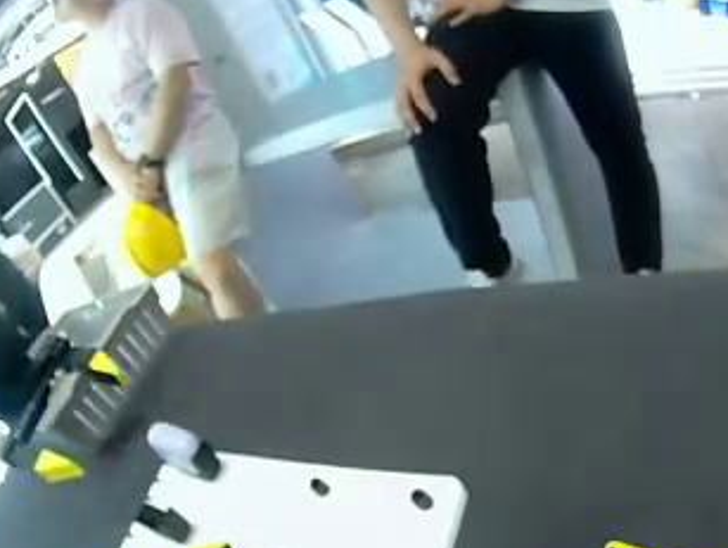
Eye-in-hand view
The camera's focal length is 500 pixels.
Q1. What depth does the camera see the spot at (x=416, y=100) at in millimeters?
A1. 828

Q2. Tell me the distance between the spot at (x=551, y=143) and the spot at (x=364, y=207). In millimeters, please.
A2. 1437

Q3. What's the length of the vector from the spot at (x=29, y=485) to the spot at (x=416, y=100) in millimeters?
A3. 850

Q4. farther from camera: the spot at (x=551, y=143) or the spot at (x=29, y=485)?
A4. spot at (x=551, y=143)

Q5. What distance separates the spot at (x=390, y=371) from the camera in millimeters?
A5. 392

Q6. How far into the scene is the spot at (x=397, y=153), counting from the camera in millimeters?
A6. 2850

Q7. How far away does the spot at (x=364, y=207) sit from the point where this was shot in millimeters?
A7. 2408

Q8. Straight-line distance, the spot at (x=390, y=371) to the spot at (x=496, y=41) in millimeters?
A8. 730

